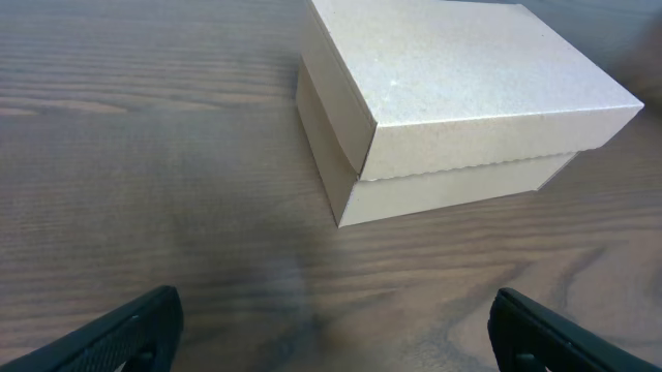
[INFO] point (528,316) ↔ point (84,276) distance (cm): 22.2
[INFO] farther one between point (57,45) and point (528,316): point (57,45)
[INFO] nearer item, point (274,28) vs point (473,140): point (473,140)
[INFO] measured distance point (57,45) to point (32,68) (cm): 3.6
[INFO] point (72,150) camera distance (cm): 24.0
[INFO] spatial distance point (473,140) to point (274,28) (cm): 28.8
